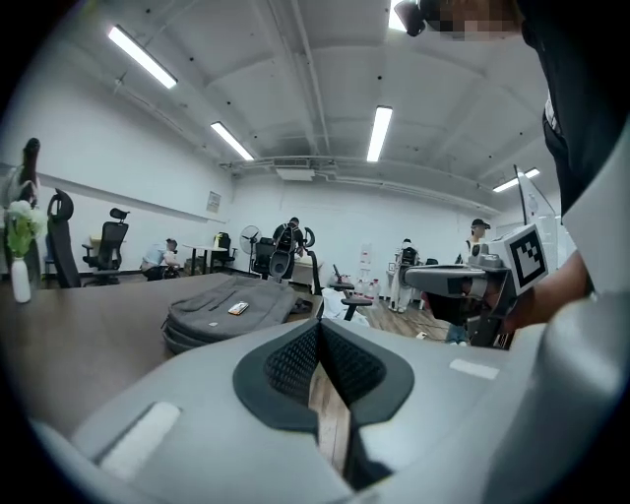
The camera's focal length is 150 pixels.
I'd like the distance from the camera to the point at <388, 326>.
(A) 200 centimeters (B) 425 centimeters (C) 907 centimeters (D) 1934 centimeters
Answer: A
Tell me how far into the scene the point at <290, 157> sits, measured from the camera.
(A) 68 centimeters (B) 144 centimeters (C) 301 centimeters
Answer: C
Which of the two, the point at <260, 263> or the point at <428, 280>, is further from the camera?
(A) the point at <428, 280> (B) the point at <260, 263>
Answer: B
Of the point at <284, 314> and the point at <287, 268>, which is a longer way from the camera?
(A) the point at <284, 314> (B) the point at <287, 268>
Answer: B
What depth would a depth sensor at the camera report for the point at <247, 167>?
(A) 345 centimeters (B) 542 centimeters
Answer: A
